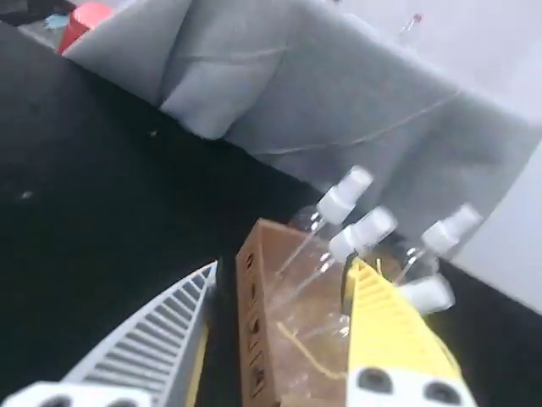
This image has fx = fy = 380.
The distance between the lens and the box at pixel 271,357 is 238 millimeters.
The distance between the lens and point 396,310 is 97 millimeters.
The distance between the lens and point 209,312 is 111 millimeters.
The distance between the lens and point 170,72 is 431 millimeters.
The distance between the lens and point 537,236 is 778 millimeters.
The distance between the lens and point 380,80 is 391 millimeters.
